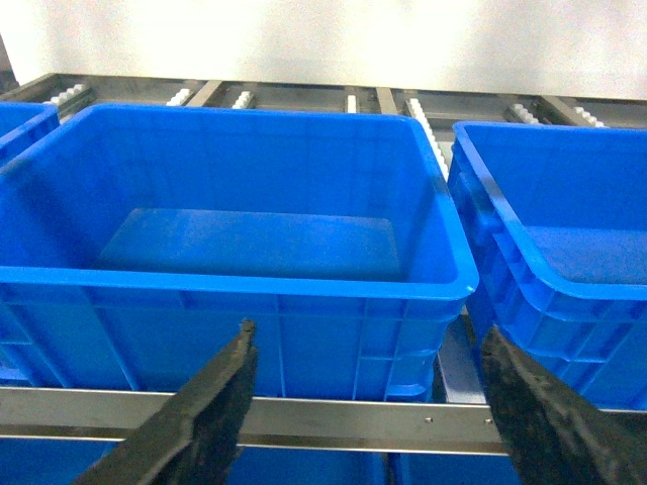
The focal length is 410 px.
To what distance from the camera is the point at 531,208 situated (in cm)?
59.5

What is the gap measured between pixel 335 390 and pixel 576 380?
20.7cm

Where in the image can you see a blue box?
[233,278]

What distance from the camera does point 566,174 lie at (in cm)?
56.1

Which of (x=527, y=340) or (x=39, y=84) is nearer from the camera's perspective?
(x=527, y=340)

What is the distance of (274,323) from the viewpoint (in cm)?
30.2

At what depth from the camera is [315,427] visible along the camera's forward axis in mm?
388

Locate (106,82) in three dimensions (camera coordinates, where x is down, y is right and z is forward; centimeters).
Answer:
(-46.8, -60.4, 109.1)

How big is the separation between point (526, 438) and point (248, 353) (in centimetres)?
6.1

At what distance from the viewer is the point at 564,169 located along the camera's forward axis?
0.557 m

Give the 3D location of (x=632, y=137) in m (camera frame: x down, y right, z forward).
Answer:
(-0.153, 0.393, 0.527)

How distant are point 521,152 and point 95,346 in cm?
53.7

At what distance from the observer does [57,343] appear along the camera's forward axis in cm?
32.9

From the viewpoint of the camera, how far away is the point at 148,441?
65mm

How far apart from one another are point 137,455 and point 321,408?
324 millimetres

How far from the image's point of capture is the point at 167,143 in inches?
21.43

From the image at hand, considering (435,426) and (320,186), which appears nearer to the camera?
(435,426)

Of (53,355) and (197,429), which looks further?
(53,355)
